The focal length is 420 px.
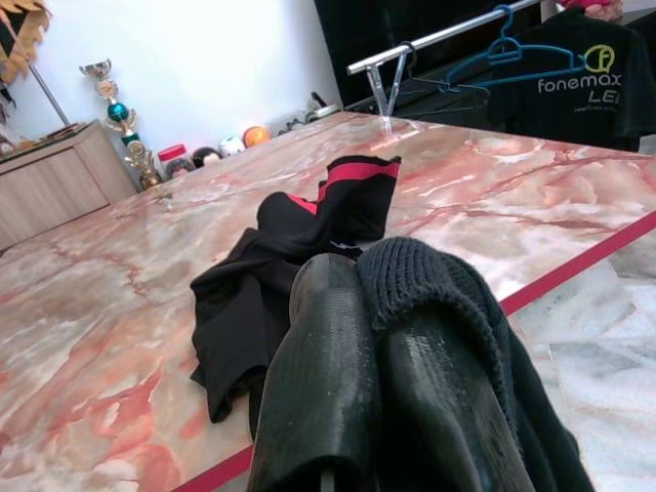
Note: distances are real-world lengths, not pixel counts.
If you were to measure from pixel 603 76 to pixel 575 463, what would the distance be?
4.367 ft

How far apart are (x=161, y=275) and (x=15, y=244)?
0.645 m

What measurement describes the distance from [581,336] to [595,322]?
0.221 ft

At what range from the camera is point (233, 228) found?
59.5 centimetres

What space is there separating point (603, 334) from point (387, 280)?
1.272 meters

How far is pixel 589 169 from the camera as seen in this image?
17.06 inches

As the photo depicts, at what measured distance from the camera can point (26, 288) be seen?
25.79 inches

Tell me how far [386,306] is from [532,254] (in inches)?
12.54

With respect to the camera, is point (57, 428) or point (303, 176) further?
point (303, 176)

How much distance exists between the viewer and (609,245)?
1.100 feet

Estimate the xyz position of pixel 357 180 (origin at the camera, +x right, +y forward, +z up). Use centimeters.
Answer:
(2.1, 34.6, 5.3)

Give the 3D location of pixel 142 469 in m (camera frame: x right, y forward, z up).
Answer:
(-0.125, 0.272, -0.150)

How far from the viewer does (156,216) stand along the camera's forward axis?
768 millimetres

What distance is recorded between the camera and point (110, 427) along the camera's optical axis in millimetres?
316

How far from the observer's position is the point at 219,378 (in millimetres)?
290

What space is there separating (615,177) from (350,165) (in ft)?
0.898

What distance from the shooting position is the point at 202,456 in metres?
0.267

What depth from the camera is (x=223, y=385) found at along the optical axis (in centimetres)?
28.2

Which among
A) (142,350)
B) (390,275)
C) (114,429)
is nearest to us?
(390,275)

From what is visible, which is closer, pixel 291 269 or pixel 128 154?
pixel 291 269

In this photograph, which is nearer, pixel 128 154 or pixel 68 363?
pixel 68 363

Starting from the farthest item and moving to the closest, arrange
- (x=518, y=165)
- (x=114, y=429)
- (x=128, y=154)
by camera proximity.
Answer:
(x=128, y=154), (x=518, y=165), (x=114, y=429)

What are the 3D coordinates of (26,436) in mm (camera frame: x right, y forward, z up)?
(-252, 339, -159)
